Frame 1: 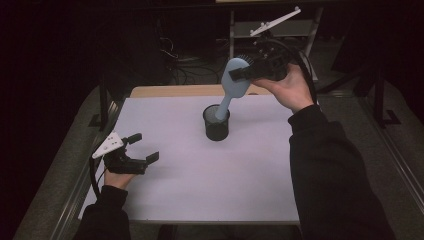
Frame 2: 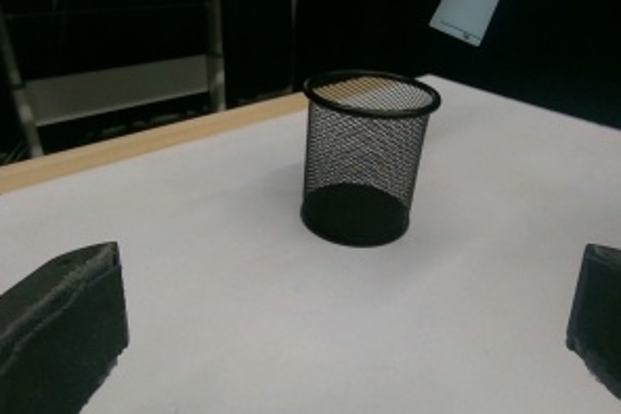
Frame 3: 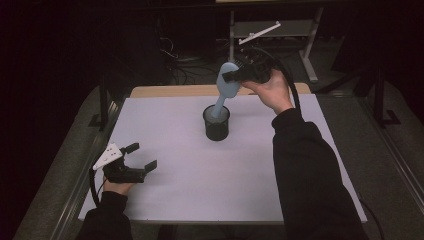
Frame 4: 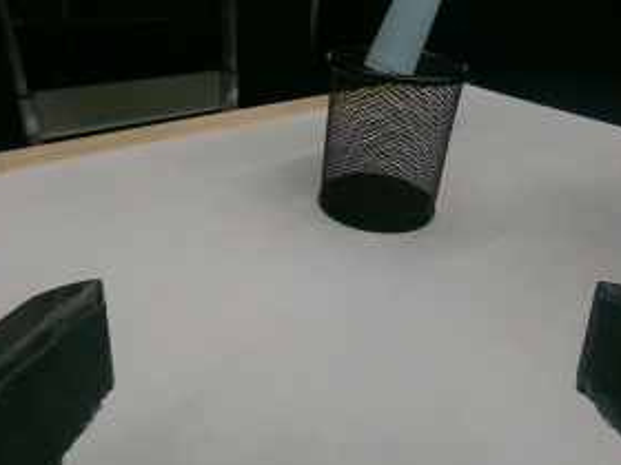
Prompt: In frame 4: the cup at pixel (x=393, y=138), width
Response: Best guess: 7.4 centimetres.

